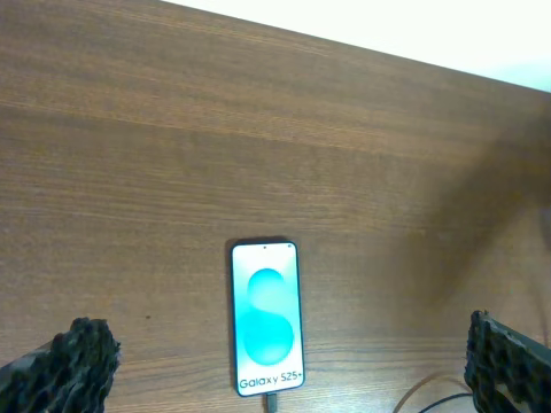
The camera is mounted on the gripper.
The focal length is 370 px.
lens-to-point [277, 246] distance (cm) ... 41.8
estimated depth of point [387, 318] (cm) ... 45.6
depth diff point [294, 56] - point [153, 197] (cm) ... 7.5
